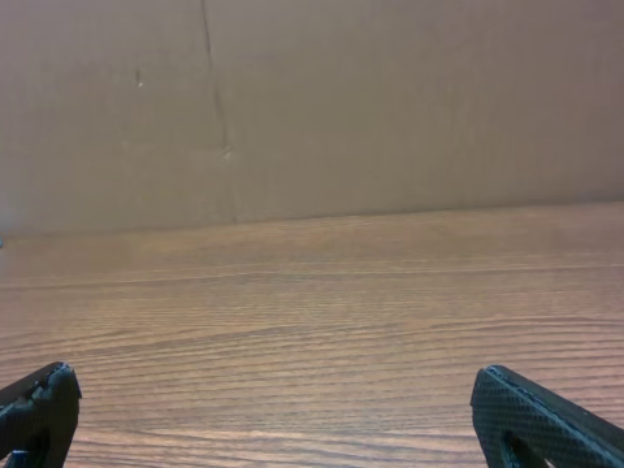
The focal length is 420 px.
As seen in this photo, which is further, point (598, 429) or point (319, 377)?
point (319, 377)

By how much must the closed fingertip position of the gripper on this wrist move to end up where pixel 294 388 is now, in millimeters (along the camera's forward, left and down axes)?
(248, 6, 91)

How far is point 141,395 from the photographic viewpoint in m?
0.341

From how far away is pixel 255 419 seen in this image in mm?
316

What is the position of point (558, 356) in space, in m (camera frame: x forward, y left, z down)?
(0.361, -0.200, 0.100)

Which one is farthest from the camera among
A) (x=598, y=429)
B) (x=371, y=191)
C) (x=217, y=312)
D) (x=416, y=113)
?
(x=371, y=191)

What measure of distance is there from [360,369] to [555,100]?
458mm

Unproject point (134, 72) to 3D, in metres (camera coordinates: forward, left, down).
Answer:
(0.539, 0.236, -0.215)

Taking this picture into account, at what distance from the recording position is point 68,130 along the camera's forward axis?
57.4 centimetres

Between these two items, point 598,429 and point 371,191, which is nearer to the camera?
point 598,429

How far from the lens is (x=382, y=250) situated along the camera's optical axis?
0.546 meters

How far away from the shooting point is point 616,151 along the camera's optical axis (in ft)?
2.018

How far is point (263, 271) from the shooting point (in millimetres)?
515

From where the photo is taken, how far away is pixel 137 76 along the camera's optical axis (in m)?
0.542

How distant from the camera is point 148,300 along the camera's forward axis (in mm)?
469

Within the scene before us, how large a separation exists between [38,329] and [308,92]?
0.432m

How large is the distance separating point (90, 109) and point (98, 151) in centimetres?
6.1

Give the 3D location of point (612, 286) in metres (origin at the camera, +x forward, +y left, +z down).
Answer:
(0.447, -0.299, 0.053)

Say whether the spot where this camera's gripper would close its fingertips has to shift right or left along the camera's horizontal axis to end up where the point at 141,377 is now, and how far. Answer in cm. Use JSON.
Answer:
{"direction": "left", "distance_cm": 14.2}

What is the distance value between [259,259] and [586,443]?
1.608 feet

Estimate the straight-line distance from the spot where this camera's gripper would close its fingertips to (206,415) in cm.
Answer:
26.1

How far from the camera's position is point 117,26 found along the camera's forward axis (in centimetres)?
51.1

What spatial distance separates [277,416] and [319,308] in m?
0.140

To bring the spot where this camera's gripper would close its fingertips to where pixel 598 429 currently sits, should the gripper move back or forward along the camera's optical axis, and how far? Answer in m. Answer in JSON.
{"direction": "back", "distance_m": 0.027}

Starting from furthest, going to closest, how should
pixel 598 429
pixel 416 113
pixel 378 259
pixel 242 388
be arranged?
pixel 416 113 → pixel 378 259 → pixel 242 388 → pixel 598 429

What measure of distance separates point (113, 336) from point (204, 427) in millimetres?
163

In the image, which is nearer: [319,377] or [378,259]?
[319,377]
